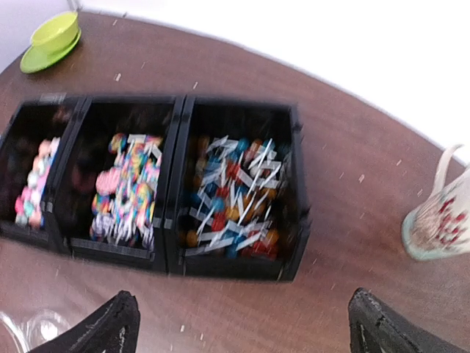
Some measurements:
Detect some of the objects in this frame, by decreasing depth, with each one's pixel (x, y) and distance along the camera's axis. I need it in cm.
yellow-green cup: [57, 33]; 39.7 cm
lollipop: [152, 143]; 29.7 cm
lollipop: [117, 145]; 29.5 cm
lollipop: [138, 157]; 28.6 cm
lollipop: [54, 143]; 28.3 cm
lollipop: [44, 149]; 28.0 cm
black plastic bin: [211, 117]; 26.9 cm
lollipop: [107, 182]; 26.9 cm
lollipop: [100, 204]; 26.0 cm
lollipop: [143, 193]; 24.9 cm
lollipop: [35, 219]; 23.4 cm
black plastic bin: [69, 214]; 21.3 cm
white pitcher: [439, 227]; 21.2 cm

